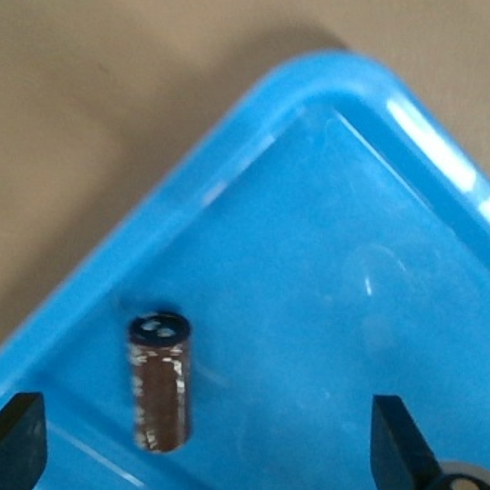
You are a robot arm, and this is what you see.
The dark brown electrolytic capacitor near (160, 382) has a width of 25 mm.
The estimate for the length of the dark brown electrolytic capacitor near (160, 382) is 67 mm.
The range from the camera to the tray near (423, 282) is 260 mm.
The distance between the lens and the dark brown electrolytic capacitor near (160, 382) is 247 mm.
